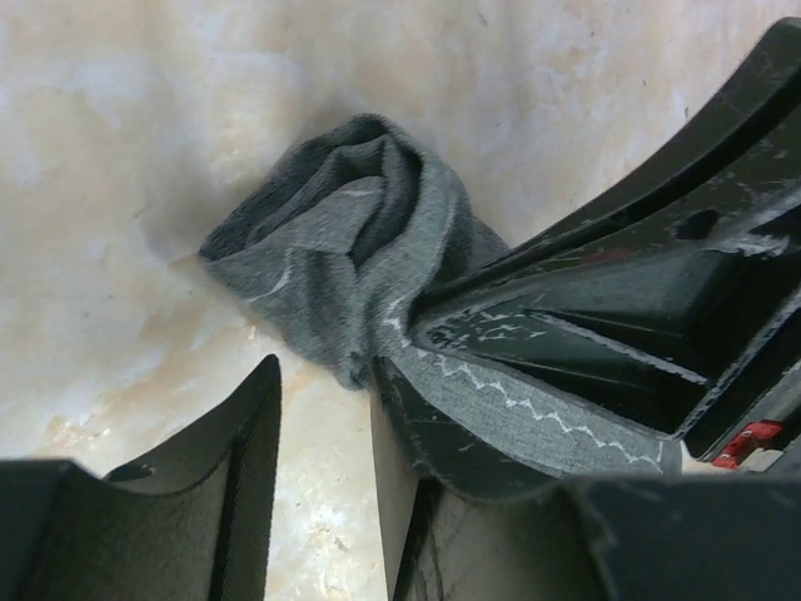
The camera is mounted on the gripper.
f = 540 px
The forward offset of the grey cloth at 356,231 from the gripper's fingertips along the approach axis is three centimetres.
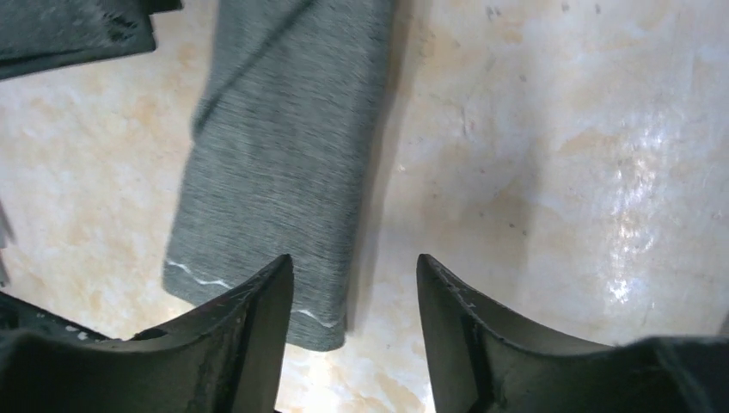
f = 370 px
The forward offset of the grey cloth at 287,114 from the gripper's fingertips along the approach axis is five centimetres.
